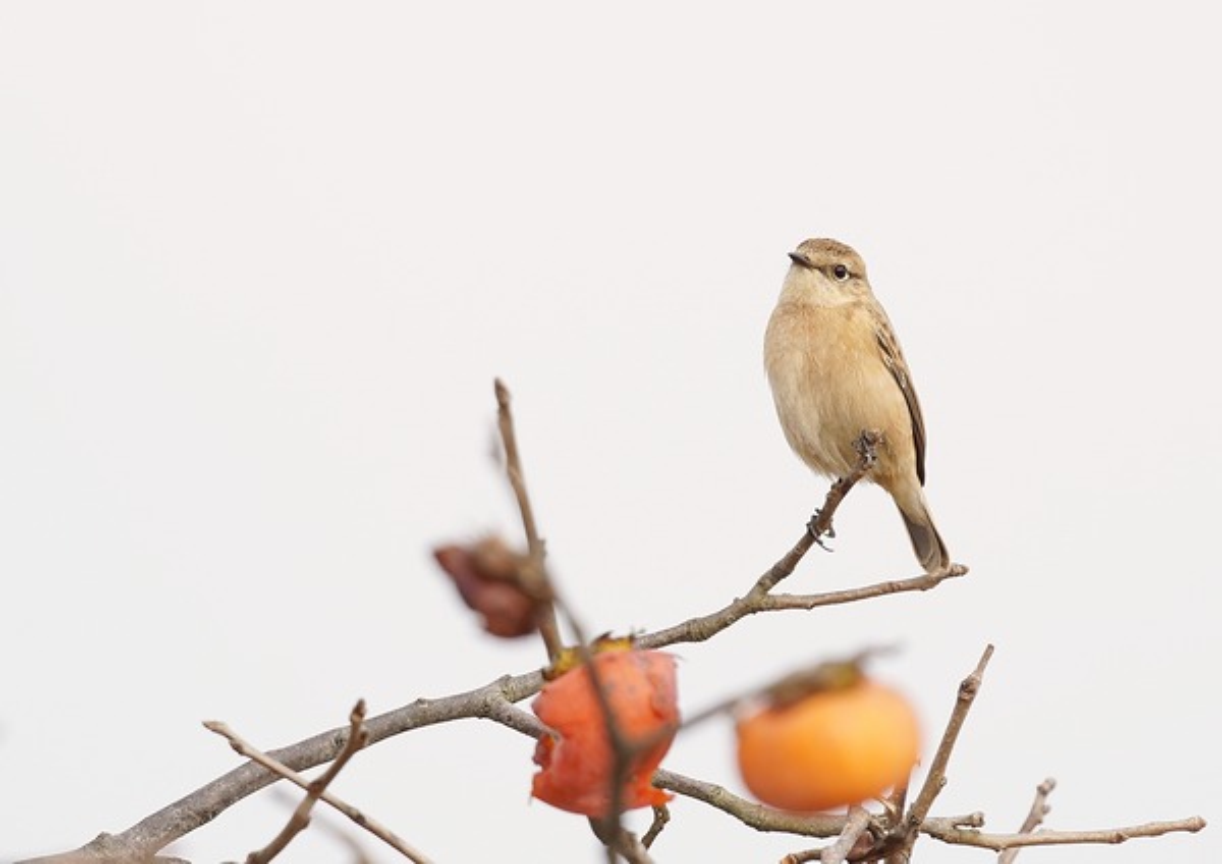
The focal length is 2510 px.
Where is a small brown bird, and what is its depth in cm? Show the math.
Location: (850, 384)
Opposite edges: (793, 253), (927, 571)
Span in the image = sqrt((927 - 793)**2 + (571 - 253)**2) = 345 px
Actual span ~ 11.8 cm
Distance from the camera = focal length * actual span / span in the image = 2510 * 11.8 / 345 = 85.8 cm
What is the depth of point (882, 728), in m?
0.358
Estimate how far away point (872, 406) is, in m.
0.845
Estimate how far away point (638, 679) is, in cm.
36.6
